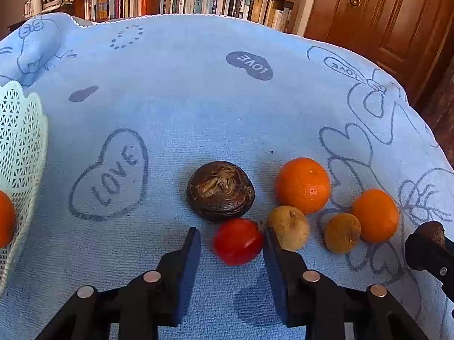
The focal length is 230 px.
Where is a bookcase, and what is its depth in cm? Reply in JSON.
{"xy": [153, 3], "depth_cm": 97.9}
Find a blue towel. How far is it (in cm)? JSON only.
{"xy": [145, 100], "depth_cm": 19.6}
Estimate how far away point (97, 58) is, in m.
0.245
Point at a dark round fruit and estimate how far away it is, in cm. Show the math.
Pixel: (220, 191)
Edge pixels: (187, 197), (251, 184)
Size in pixels = √((251 - 187)² + (197 - 184)²) = 65 px
Actual size ≈ 4.0 cm
Distance from the camera = focal length × actual size / size in pixels = 230 × 4.0 / 65 = 14.2 cm
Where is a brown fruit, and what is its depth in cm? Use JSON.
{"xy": [290, 225], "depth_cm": 12.1}
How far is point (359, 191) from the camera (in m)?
0.174
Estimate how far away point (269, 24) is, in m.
0.898
